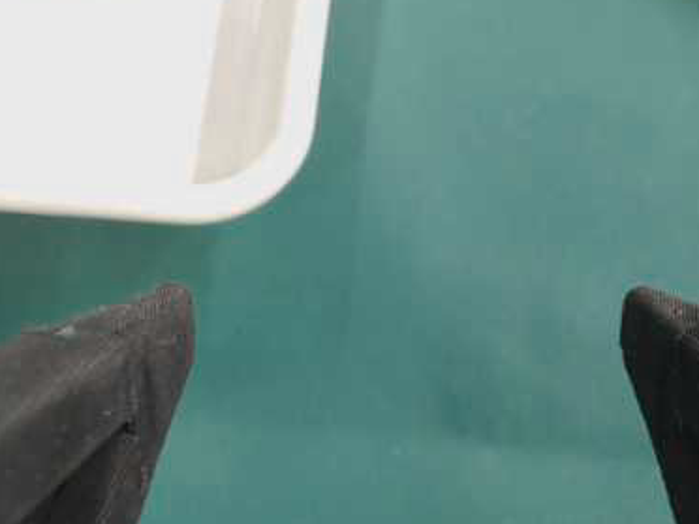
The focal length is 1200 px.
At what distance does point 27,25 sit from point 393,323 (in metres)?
0.157

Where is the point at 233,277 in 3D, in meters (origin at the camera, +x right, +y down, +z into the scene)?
(-0.035, 0.005, 0.359)

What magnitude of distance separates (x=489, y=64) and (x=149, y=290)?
0.426ft

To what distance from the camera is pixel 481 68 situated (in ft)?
1.262

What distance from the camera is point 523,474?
334mm

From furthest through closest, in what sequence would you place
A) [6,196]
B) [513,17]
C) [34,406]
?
[513,17] → [6,196] → [34,406]

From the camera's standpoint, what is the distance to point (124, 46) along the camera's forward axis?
389 mm

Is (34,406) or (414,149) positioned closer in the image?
(34,406)

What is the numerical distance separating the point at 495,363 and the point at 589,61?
0.108 metres

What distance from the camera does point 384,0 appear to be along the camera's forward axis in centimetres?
39.5

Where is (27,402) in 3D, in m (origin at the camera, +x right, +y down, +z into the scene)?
(-0.030, 0.013, 0.111)

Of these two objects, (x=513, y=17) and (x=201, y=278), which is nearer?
(x=201, y=278)

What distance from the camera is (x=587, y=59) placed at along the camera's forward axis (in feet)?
1.263

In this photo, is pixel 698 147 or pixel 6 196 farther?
pixel 698 147

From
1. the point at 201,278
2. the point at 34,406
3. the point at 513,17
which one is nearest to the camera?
the point at 34,406

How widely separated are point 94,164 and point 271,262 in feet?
0.213

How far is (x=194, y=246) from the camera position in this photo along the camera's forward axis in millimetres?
363

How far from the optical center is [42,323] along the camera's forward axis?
355 mm

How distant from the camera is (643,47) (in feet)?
1.266

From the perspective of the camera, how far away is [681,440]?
143mm

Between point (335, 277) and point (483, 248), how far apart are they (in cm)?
4.6

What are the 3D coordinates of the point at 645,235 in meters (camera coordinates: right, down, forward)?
(0.090, -0.008, 0.361)

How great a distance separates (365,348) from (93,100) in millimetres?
120
